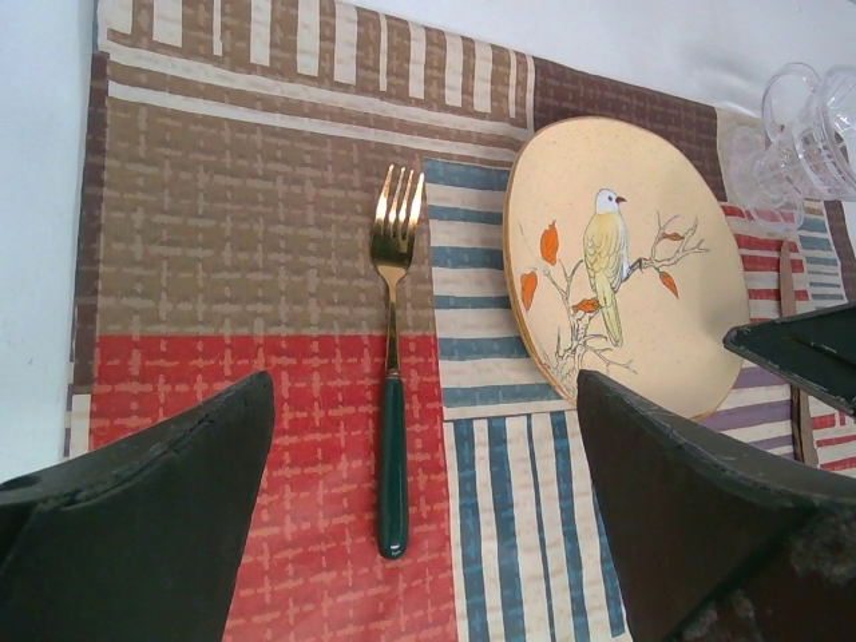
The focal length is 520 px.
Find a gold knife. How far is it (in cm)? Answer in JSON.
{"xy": [800, 417], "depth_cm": 39.2}
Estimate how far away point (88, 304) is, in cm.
21.3
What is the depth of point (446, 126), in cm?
31.0
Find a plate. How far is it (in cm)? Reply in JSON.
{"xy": [625, 268], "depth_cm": 33.7}
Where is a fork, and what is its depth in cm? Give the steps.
Pixel: (393, 230)
Opposite edges: (381, 554), (399, 173)
Span in the image = √((399 − 381)² + (554 − 173)²) = 381 px
True span ≈ 19.5 cm
Distance = focal length × true span ÷ span in the image = 520 × 19.5 ÷ 381 = 26.6 cm
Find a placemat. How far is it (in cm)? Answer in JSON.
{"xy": [250, 121], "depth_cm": 25.9}
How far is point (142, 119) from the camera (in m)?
0.237
